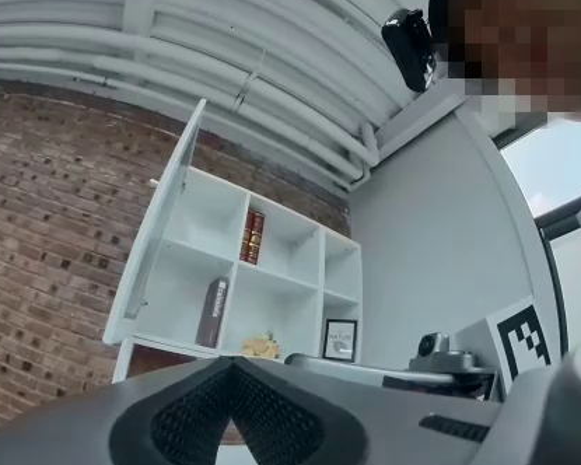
Query: what depth is pixel x=44, y=227 at
[cm]
Result: 52.8
Query: distance from camera to pixel x=112, y=146 in cm?
Result: 86.5
Query: Pixel x=396, y=149 is how far from the camera in cm?
Result: 158.2
Query: Give me the range from the camera to pixel x=234, y=178. [cm]
Result: 126.5
Query: I'd like to know which is nearer the camera: pixel x=286, y=87 or pixel x=111, y=130.
Result: pixel x=111, y=130
Query: Please estimate how far pixel x=44, y=227 lies from pixel x=234, y=178. [cm]
Result: 107.1
